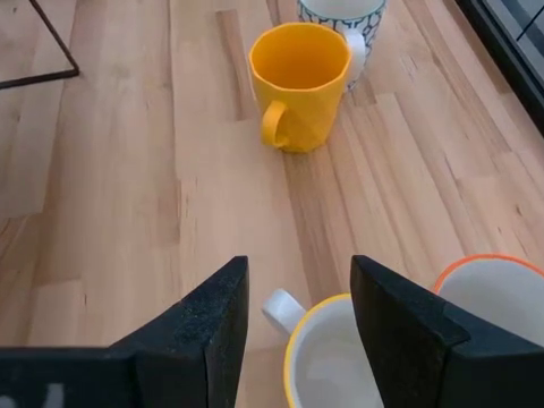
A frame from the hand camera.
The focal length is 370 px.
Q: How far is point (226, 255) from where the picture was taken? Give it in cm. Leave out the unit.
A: 34.4
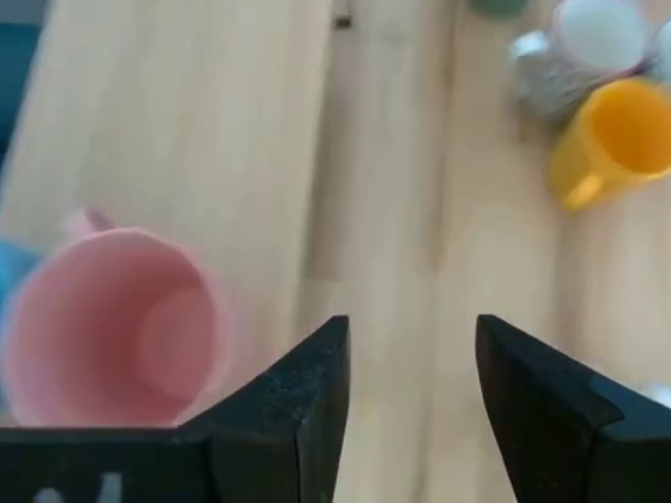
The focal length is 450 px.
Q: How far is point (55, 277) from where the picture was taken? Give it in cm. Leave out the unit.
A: 20.5
